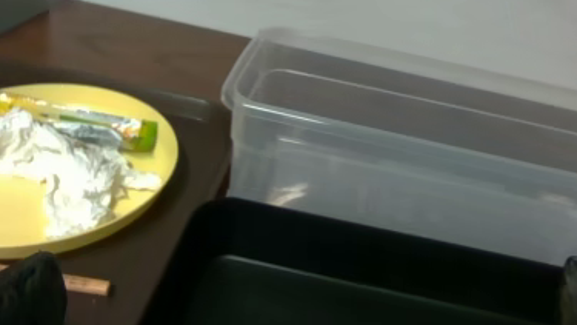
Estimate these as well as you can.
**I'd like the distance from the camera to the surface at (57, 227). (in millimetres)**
320 millimetres.

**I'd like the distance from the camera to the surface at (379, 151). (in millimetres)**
287 millimetres.

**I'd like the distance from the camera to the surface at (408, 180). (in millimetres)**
305 millimetres.

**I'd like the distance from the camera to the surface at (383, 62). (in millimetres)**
383 millimetres.

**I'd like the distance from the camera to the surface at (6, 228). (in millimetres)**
315 millimetres.

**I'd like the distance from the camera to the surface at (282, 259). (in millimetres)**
321 millimetres.

